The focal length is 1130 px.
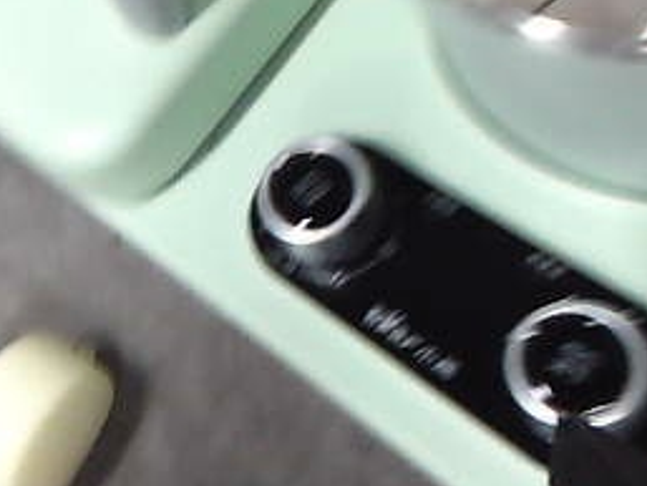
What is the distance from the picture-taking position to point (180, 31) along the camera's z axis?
340 mm

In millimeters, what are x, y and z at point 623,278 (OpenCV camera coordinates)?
(78, 9, 314)

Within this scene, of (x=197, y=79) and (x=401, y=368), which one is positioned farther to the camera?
(x=197, y=79)

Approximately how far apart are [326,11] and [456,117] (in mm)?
59

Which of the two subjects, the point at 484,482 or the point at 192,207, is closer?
the point at 484,482

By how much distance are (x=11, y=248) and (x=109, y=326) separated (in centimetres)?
5.7

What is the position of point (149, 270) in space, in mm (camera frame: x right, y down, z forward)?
(-64, 10, 416)

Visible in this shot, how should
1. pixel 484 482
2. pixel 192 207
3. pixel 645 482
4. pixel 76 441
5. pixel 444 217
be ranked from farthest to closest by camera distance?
pixel 76 441 > pixel 192 207 > pixel 444 217 > pixel 484 482 > pixel 645 482

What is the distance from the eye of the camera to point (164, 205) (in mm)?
359

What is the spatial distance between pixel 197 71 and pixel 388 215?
0.07 metres

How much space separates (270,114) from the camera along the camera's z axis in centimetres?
36.1

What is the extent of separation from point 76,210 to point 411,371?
0.17 meters

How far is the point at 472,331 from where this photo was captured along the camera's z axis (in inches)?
12.52

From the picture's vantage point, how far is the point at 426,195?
0.34 m

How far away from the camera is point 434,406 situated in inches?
12.42

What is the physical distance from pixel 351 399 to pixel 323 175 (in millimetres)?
63

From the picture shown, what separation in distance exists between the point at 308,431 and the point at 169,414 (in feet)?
0.17

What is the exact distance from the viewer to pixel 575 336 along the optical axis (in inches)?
11.55

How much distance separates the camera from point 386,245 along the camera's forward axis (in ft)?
1.09

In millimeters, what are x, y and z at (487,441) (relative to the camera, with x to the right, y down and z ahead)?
(42, 52, 308)

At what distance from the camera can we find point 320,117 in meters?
0.36

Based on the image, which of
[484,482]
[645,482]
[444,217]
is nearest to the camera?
[645,482]
